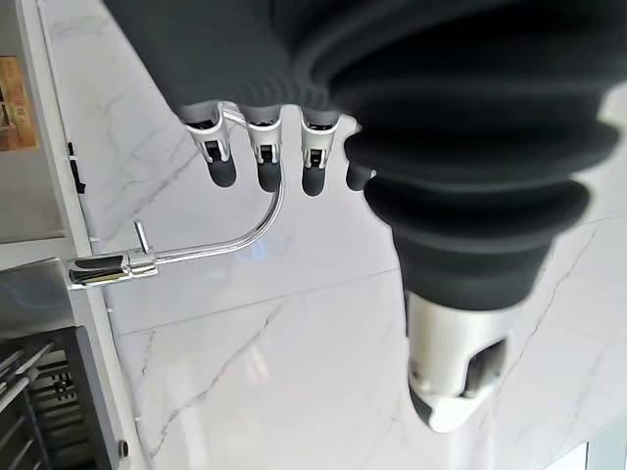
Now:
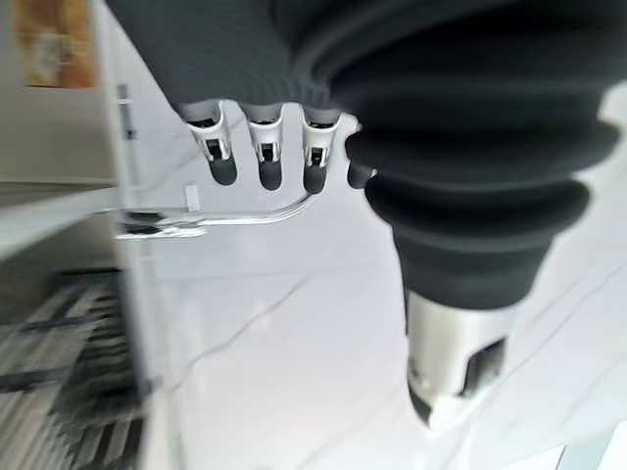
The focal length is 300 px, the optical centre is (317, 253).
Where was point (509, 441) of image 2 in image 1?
[524, 448]
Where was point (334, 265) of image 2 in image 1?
[306, 290]
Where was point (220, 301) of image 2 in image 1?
[193, 343]
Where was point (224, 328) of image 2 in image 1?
[201, 372]
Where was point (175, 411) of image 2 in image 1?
out of view
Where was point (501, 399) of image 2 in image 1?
[503, 403]
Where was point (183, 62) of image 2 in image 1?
on the gripper
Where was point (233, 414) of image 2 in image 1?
out of view
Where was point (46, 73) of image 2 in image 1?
out of view
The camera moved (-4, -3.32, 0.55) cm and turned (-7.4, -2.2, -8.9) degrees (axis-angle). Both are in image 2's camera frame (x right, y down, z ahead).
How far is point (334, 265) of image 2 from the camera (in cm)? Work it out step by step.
Match in image 1: (306, 290)
Lens distortion: small
Corrected for the turn = (306, 290) rotated by (7.4, 2.2, 8.9) degrees = (315, 250)
Disparity in x = 315 - 334 = -19 px
Pixels from centre = 315 - 317 = -2 px
Depth = (focal length × move right - pixels from centre × move ahead) / disparity = (300 × (-4) - (-2) × 0.55) / (-19) = (-1200 - (-1.1)) / (-19) = -1198.9 / (-19) = 63.1 cm
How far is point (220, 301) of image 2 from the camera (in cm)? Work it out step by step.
Match in image 1: (193, 343)
Lens distortion: small
Corrected for the turn = (193, 343) rotated by (7.4, 2.2, 8.9) degrees = (200, 283)
Disparity in x = 200 - 220 = -20 px
Pixels from centre = 200 - 317 = -117 px
Depth = (focal length × move right - pixels from centre × move ahead) / disparity = (300 × (-4) - (-117) × 0.55) / (-20) = (-1200 - (-64.35)) / (-20) = -1135.65 / (-20) = 56.8 cm
